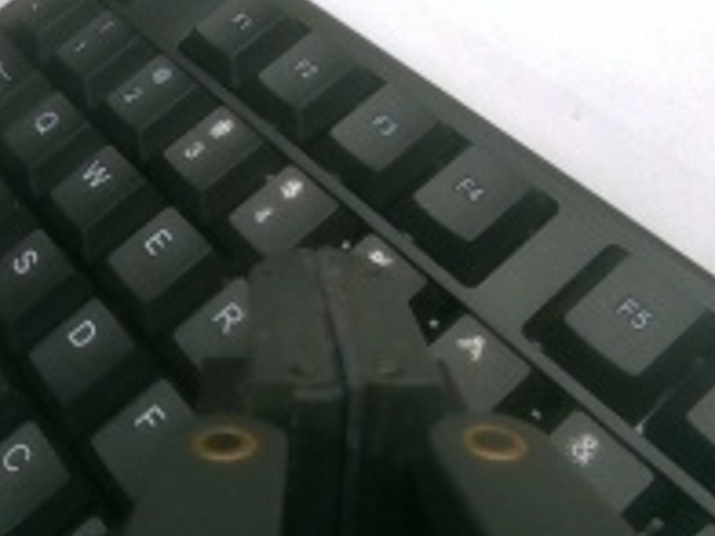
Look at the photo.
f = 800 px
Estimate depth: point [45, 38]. ~6.0 inches.
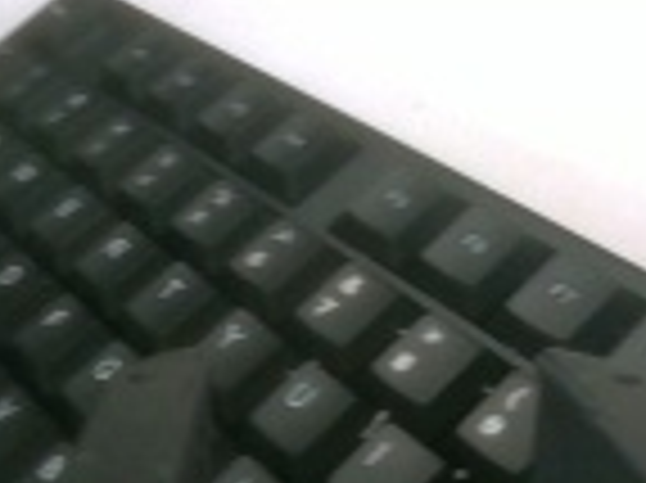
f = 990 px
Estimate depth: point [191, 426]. ~3.4 inches.
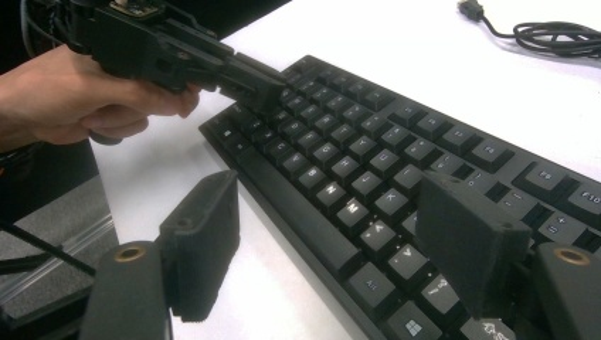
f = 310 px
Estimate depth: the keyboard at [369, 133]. ~8.0 inches.
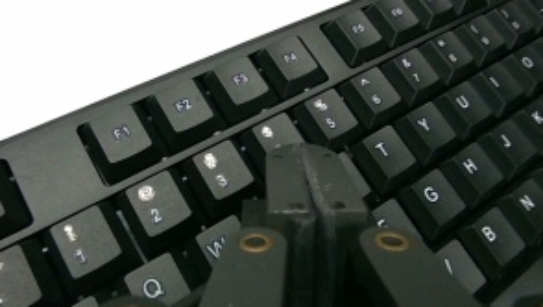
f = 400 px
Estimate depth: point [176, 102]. ~4.5 inches.
